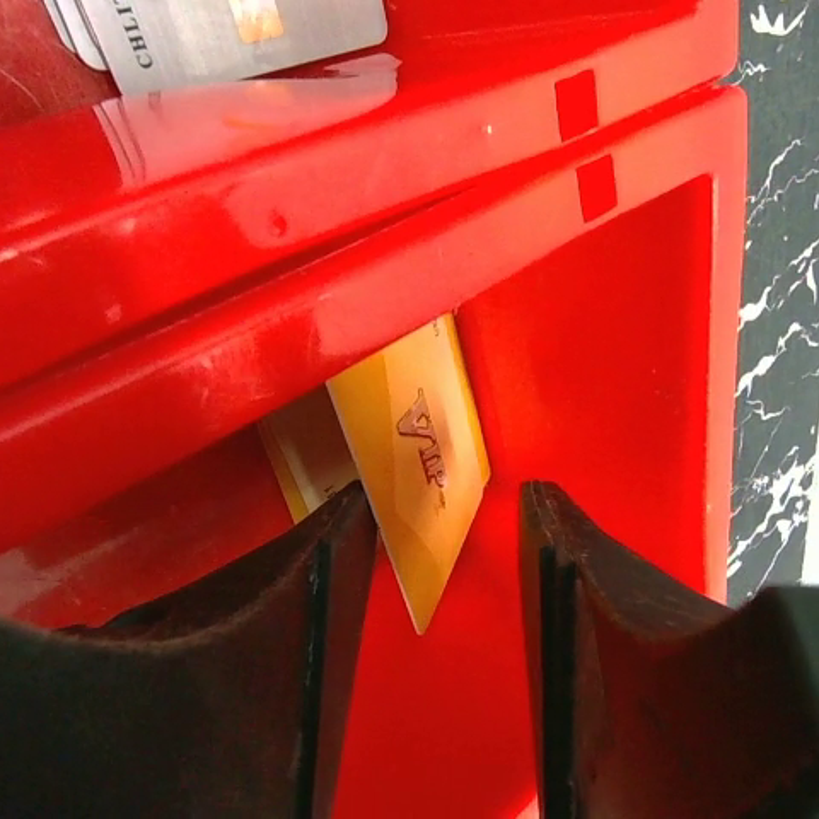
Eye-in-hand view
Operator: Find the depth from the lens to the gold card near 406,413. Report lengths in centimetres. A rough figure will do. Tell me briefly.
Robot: The depth is 14 centimetres.
